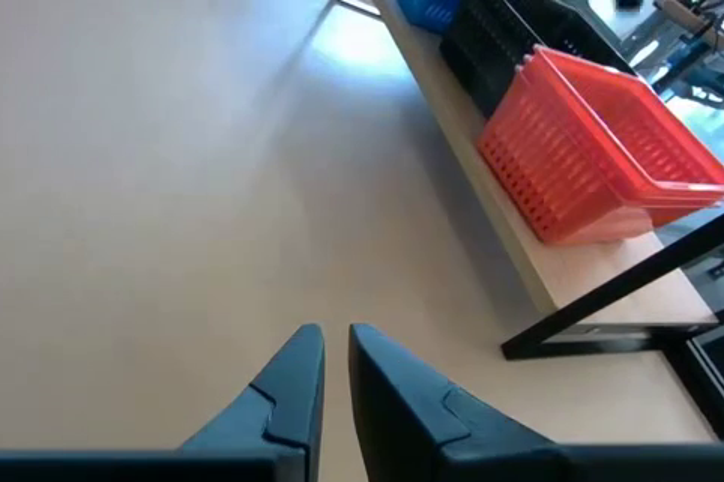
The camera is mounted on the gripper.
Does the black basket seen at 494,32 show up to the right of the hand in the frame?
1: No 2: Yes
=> 2
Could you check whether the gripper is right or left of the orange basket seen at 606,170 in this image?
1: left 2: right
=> 1
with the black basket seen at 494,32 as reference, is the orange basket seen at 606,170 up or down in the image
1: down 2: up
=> 1
